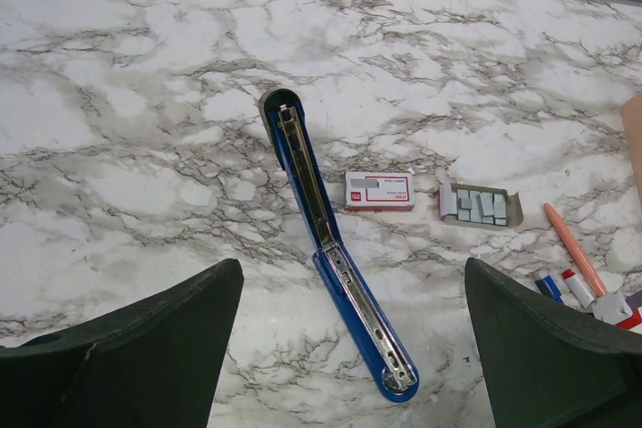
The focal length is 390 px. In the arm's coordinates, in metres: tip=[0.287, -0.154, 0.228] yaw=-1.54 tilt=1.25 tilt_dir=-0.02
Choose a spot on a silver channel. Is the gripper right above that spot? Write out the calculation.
Silver channel: pixel (399, 379)
Where the gripper would land: (325, 325)
Gap right in the picture ≈ 0.062 m
Gap up in the picture ≈ -0.046 m
Picture right, in the arm's axes = (cos(yaw), sin(yaw)) = (cos(-1.54), sin(-1.54)) = (0.031, -1.000)
Picture up, in the arm's axes = (-sin(yaw), cos(yaw)) = (1.000, 0.031)
Move = gap right · picture right + gap up · picture up = 0.062 · (0.031, -1.000) + (-0.046) · (1.000, 0.031) = (-0.044, -0.063) m
Goal = tip + move = (0.287, -0.154) + (-0.044, -0.063) = (0.243, -0.217) m
Length of the move = √((-0.044)² + (-0.063)²) = 0.077 m
Lined up (within 0.02 m)? 0.077 ≥ 0.02, so no
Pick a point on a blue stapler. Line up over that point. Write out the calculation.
Blue stapler: pixel (282, 111)
Where the gripper would land: (325, 325)
Gap right in the picture ≈ -0.041 m
Gap up in the picture ≈ 0.129 m
Picture right, in the arm's axes = (cos(yaw), sin(yaw)) = (cos(-1.54), sin(-1.54)) = (0.031, -1.000)
Picture up, in the arm's axes = (-sin(yaw), cos(yaw)) = (1.000, 0.031)
Move = gap right · picture right + gap up · picture up = -0.041 · (0.031, -1.000) + 0.129 · (1.000, 0.031) = (0.128, 0.045) m
Goal = tip + move = (0.287, -0.154) + (0.128, 0.045) = (0.415, -0.109) m
Length of the move = √(0.128² + 0.045²) = 0.136 m
Lined up before moving (within 0.02 m)? 0.136 ≥ 0.02, so no
